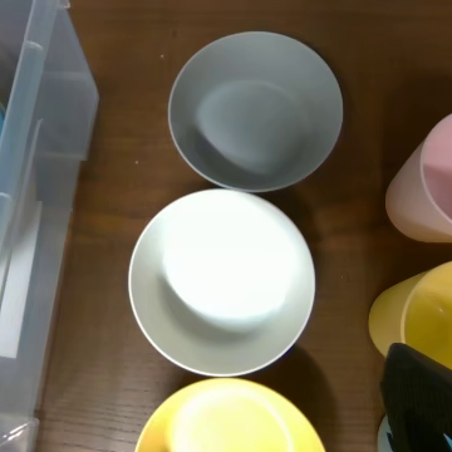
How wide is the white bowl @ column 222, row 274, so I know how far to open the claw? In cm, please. about 12 cm
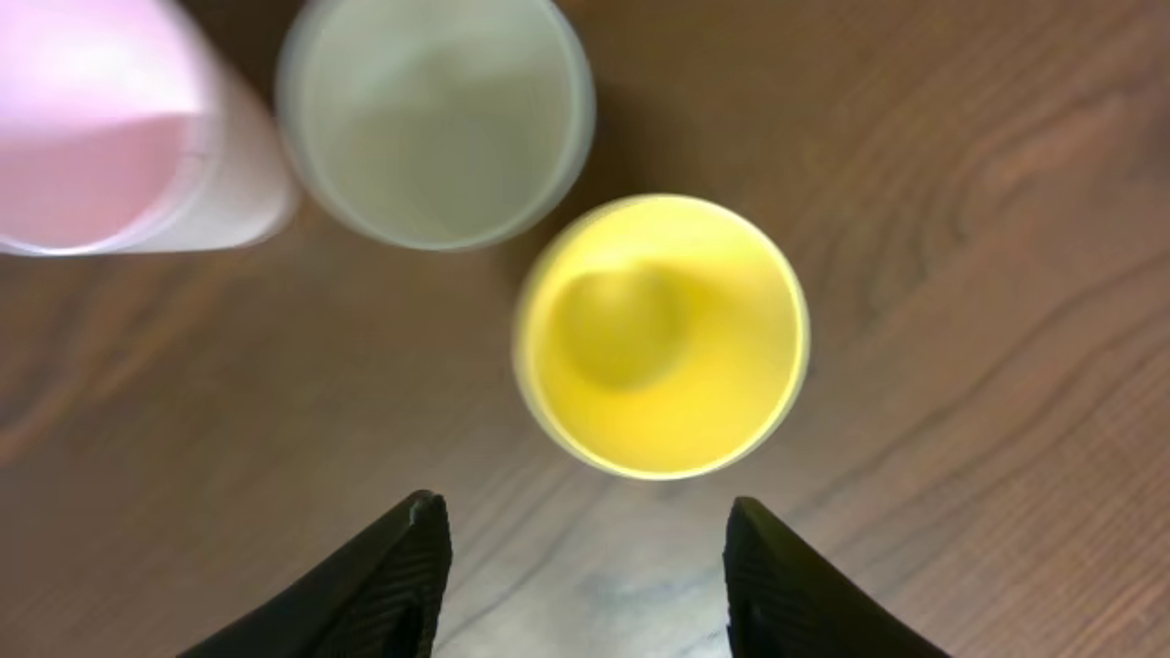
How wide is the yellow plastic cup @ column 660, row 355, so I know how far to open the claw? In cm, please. about 8 cm
